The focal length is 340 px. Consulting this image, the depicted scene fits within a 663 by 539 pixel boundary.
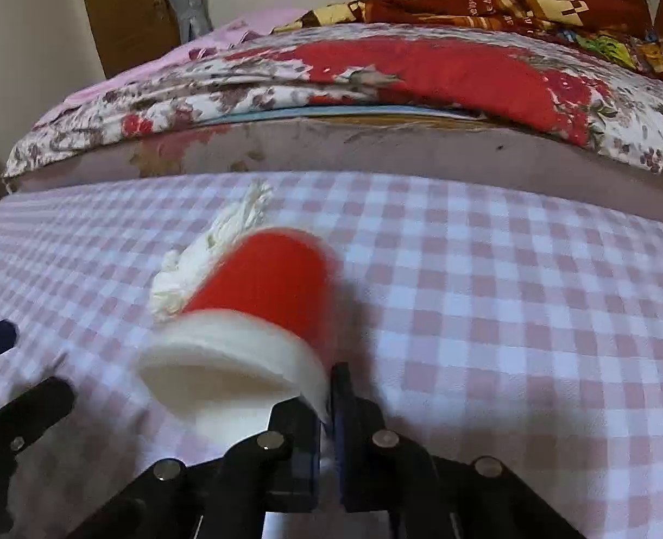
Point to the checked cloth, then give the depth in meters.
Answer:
(535, 321), 0.142 meters

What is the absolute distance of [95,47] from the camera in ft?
5.12

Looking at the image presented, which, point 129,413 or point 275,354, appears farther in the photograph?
point 129,413

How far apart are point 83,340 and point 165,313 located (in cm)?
7.5

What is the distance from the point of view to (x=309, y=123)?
298 millimetres

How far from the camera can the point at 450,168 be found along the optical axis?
0.28 m

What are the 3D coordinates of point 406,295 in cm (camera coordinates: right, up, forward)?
(3.8, -1.3, 16.6)

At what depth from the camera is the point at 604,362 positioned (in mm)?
117

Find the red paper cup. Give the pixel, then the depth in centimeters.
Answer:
[264, 288], 10.7 centimeters

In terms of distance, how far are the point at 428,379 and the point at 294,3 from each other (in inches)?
70.75

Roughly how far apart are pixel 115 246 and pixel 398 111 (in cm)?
27.3

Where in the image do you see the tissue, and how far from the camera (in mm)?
(209, 250), 157 mm

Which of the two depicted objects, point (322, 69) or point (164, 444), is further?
point (322, 69)

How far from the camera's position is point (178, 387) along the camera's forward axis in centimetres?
10.8

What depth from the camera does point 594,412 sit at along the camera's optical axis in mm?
102

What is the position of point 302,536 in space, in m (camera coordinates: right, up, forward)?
(-0.010, -0.096, 0.092)

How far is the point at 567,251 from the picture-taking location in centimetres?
17.1

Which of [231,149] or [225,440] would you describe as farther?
[231,149]

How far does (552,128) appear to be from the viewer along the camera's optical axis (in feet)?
0.74

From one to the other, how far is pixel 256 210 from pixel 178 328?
0.275 ft
